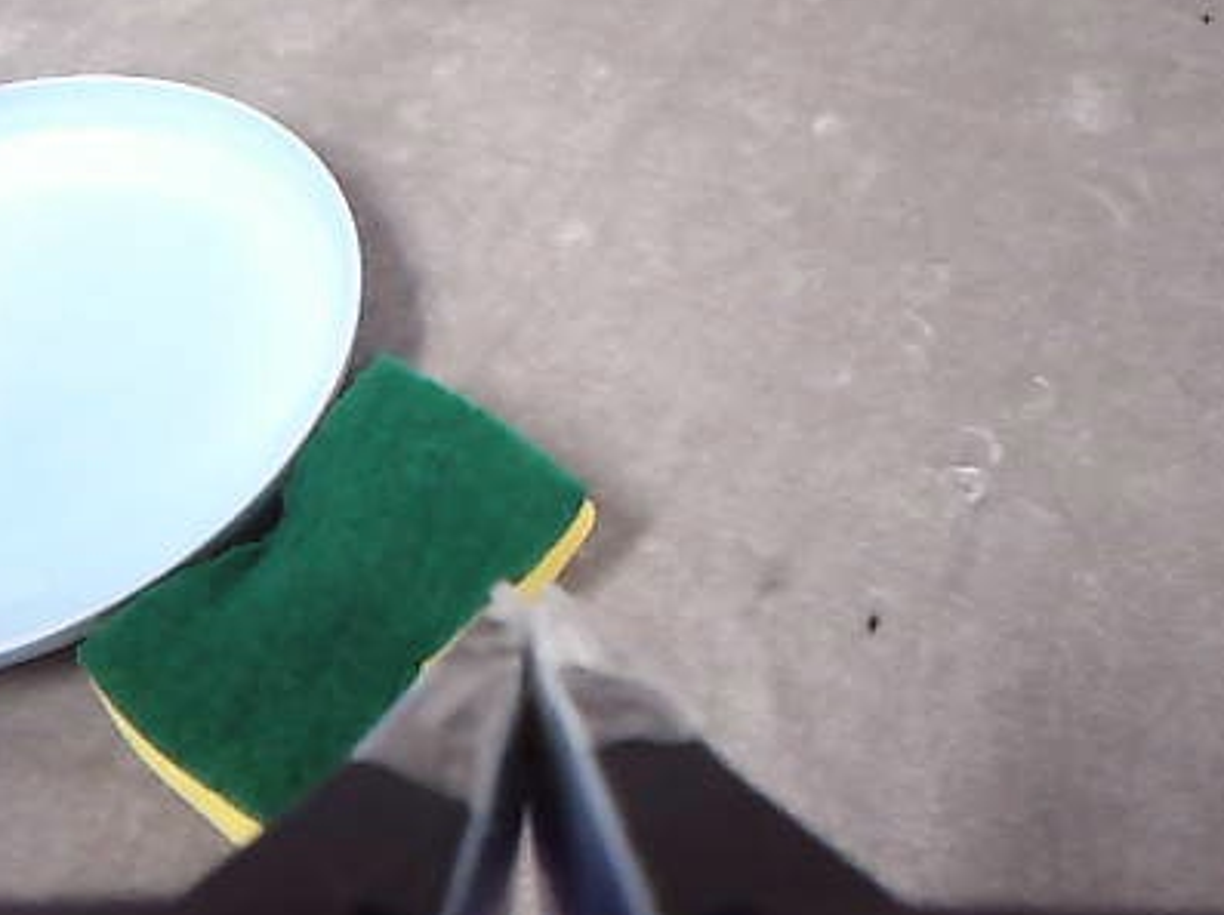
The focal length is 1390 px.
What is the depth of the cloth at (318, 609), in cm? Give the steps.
Physical span ≈ 10.3 cm
Opposite edges: (152, 771), (509, 426)
Span in the image = √((509 - 152)² + (771 - 426)²) = 496 px
Distance from the camera = focal length × physical span / span in the image = 1390 × 10.3 / 496 = 28.9 cm
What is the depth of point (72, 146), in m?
0.422
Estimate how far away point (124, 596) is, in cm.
30.0
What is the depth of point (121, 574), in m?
0.332
